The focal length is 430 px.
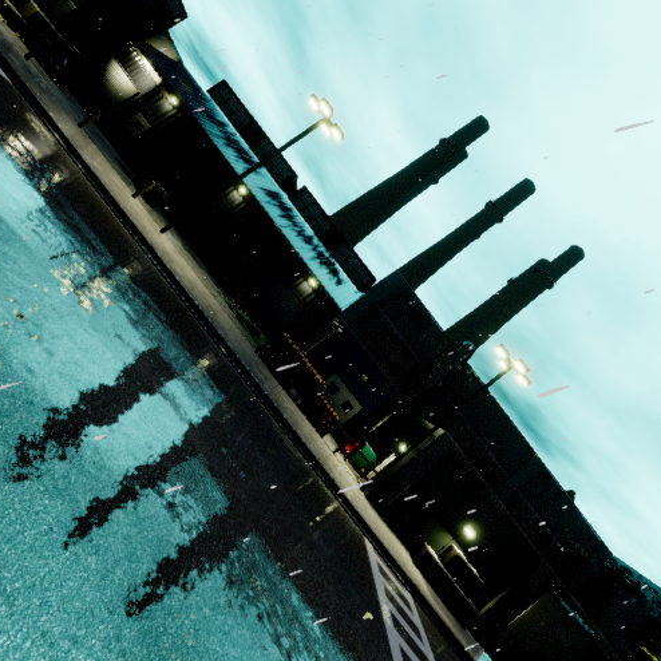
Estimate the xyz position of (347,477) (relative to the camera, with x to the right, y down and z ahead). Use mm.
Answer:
(865, 6760, 19736)

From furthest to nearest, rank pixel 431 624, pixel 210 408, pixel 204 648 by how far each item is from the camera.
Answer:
pixel 431 624, pixel 210 408, pixel 204 648

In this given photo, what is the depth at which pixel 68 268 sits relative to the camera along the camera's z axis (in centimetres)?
865

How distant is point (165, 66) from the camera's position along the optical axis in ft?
107

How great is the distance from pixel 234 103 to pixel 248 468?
129ft

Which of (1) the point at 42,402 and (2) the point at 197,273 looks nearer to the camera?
(1) the point at 42,402

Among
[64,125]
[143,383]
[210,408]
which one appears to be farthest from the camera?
[64,125]

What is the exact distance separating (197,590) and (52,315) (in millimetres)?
4472

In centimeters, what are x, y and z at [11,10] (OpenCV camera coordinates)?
(-1689, -1714, 2457)

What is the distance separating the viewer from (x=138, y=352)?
875cm

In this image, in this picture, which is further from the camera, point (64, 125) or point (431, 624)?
point (64, 125)

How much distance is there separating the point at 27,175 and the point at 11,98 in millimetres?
6262

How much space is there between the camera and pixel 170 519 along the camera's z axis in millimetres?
5697

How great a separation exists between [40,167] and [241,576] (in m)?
11.3

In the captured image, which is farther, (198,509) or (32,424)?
(198,509)

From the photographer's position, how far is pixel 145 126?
36665 millimetres

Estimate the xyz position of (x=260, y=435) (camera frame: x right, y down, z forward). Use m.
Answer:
(-1.94, 3.01, 12.46)

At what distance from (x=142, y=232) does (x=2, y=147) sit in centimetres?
643

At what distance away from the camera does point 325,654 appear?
6749 millimetres

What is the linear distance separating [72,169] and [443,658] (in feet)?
65.2

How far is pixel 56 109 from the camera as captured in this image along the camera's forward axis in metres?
19.0

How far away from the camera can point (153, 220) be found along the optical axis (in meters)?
22.9

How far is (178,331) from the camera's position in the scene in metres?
12.6
